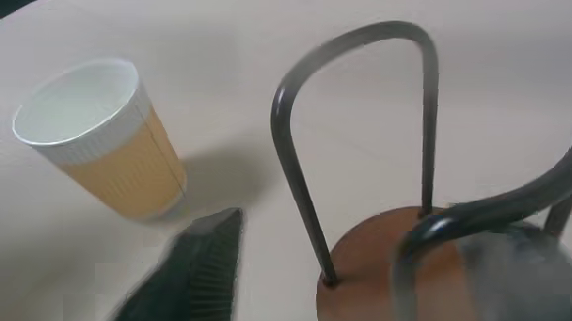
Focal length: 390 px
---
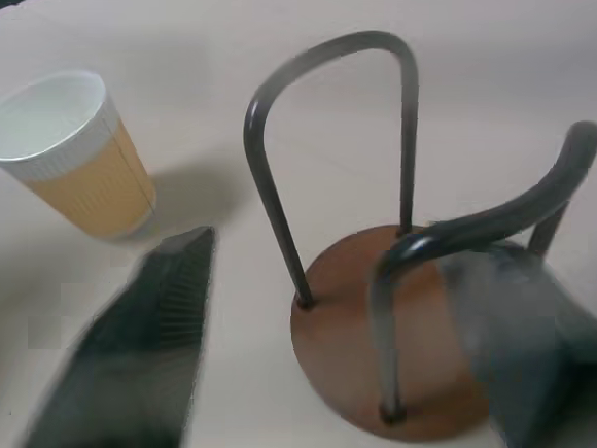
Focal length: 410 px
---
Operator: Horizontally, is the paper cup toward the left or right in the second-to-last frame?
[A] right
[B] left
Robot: [B]
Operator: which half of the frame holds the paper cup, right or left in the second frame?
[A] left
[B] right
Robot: [A]
